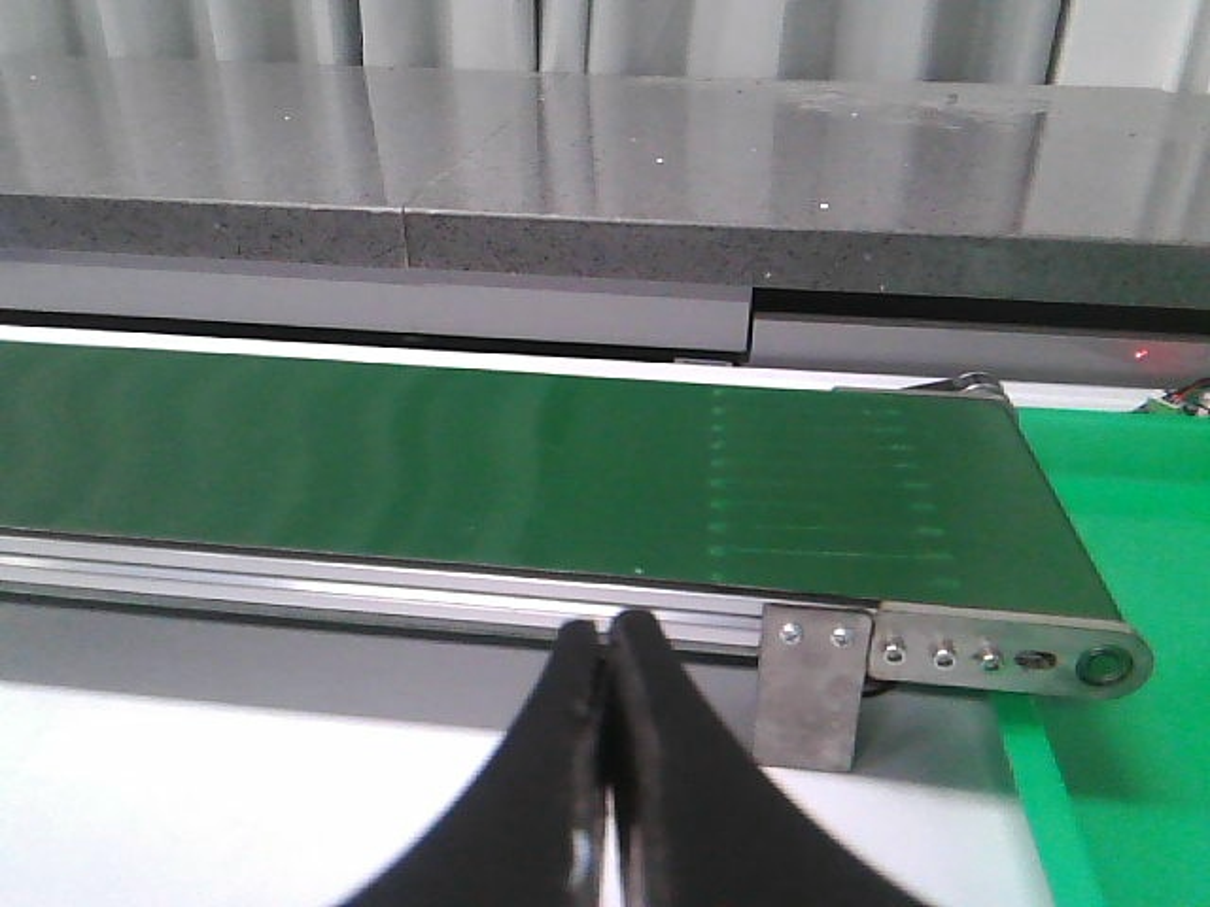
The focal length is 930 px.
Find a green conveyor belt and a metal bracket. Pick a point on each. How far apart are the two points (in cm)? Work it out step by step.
Green conveyor belt: at (880, 496), depth ≈ 34.9 cm
Metal bracket: at (813, 647), depth ≈ 29.9 cm
Difference across the image ≈ 5.8 cm
Depth difference = 34.9 - 29.9 = 5.0 cm
Straight-line distance = sqrt(difference across the image^2 + depth difference^2) = sqrt(5.8^2 + 5.0^2) = 7.7 cm
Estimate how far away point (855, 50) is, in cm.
113.4
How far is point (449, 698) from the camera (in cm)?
35.6
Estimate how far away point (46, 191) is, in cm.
62.3
